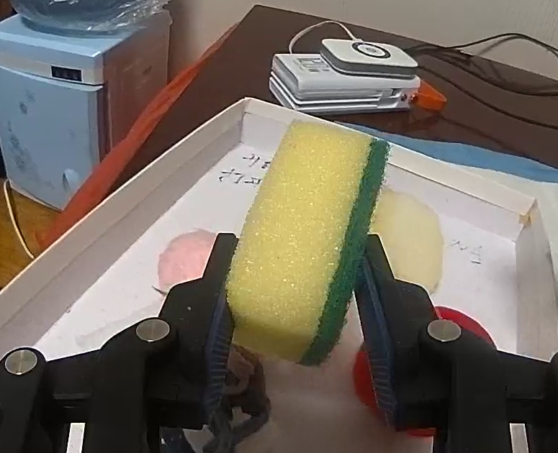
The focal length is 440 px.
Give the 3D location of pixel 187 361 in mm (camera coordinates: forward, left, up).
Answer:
(81, 17, -26)

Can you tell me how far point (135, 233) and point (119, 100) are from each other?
48.0 centimetres

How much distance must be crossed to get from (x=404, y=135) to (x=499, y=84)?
298 mm

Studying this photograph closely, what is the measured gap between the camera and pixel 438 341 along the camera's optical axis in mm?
79

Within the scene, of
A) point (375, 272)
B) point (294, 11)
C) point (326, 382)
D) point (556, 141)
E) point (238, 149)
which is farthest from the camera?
point (294, 11)

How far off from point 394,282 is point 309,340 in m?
0.023

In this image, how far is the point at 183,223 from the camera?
11.20 inches

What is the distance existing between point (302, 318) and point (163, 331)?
0.029m

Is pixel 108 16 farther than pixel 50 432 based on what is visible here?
Yes

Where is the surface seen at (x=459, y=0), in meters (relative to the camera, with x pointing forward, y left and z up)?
(0.657, -0.320, 0.387)

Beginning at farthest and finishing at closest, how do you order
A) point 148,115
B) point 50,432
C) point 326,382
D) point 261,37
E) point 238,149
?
point 261,37 → point 148,115 → point 238,149 → point 326,382 → point 50,432

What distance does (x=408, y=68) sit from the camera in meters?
0.419

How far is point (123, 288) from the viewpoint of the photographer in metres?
0.238

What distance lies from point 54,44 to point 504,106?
2.153 feet

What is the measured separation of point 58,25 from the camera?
56.4 cm

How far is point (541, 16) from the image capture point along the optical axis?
63.8 centimetres

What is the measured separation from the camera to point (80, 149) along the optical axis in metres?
0.656

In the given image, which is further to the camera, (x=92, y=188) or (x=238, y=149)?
(x=238, y=149)

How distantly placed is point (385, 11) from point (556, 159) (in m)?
0.426

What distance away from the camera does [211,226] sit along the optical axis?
0.285 meters

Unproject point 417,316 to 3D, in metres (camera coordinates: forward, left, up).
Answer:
(0.088, -0.028, -0.020)

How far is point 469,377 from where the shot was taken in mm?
70

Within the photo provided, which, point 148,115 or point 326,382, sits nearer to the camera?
point 326,382
